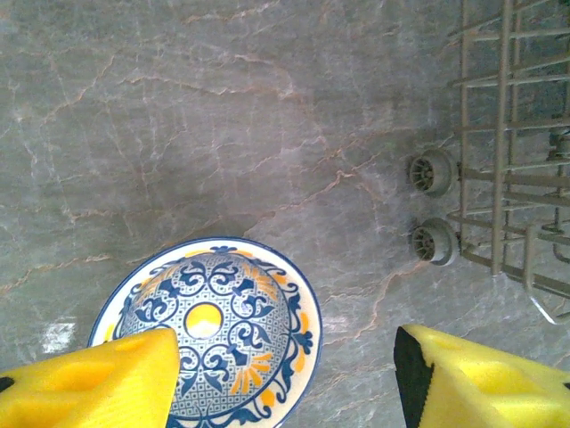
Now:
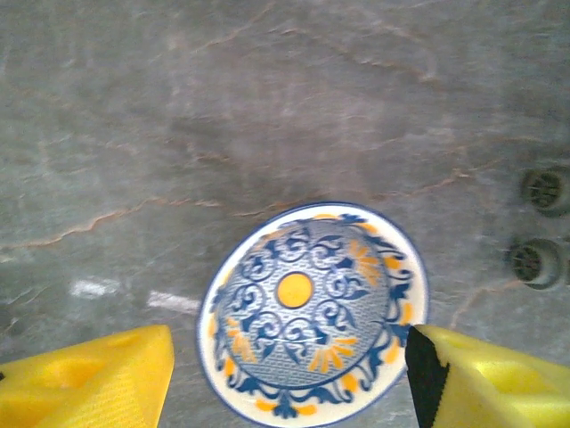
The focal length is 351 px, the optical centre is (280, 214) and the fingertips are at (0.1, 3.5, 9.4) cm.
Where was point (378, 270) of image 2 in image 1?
[273, 286]
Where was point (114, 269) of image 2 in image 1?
[15, 343]
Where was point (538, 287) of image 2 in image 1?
[439, 263]
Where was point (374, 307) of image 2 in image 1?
[280, 320]
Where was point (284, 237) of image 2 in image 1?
[177, 275]
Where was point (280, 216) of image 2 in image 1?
[150, 261]
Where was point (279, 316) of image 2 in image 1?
[194, 349]
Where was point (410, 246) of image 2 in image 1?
[285, 262]
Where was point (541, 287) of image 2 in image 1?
[441, 263]
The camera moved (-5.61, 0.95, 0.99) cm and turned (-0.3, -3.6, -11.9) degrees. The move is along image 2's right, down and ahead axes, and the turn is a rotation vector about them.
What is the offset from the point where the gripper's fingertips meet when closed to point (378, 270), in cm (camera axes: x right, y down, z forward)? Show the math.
In image 1: (273, 286)
Lens distortion: small
Without the rotation = (273, 286) rotated by (0.3, 3.6, 11.9) degrees = (280, 283)
Disparity in x = 280 - 378 = -98 px
Pixels from centre = 280 - 280 = 0 px
Depth = (focal length · move right - pixels from centre · move ahead) / disparity = (351 · (-5.61) - 0 · 0.99) / (-98) = (-1969.11 - 0) / (-98) = -1969.11 / (-98) = 20.1 cm
Right of the camera = (x - centre x) · depth / focal length = (378 - 280) · 20.1 / 351 = 5.6 cm
Down from the camera = (y - centre y) · depth / focal length = (270 - 214) · 20.1 / 351 = 3.2 cm
From the fingertips = (right, down, depth) - fingertips = (5.6, 3.2, 20.1) - (0.1, 3.5, 9.4) = (5.5, -0.3, 10.7) cm
Between the fingers? no
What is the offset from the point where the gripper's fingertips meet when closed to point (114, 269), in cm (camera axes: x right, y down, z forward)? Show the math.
In image 1: (15, 343)
Lens distortion: small
Without the rotation = (15, 343) rotated by (0.3, 3.6, 11.9) degrees = (29, 283)
Disparity in x = 29 - 114 = -85 px
Pixels from centre = 29 - 280 = -251 px
Depth = (focal length · move right - pixels from centre · move ahead) / disparity = (351 · (-5.61) - (-251) · 0.99) / (-85) = (-1969.11 - (-248.49)) / (-85) = -1720.62 / (-85) = 20.2 cm
Right of the camera = (x - centre x) · depth / focal length = (114 - 280) · 20.2 / 351 = -9.6 cm
Down from the camera = (y - centre y) · depth / focal length = (269 - 214) · 20.2 / 351 = 3.2 cm
From the fingertips = (right, down, depth) - fingertips = (-9.6, 3.2, 20.2) - (0.1, 3.5, 9.4) = (-9.7, -0.3, 10.8) cm
Between the fingers? no
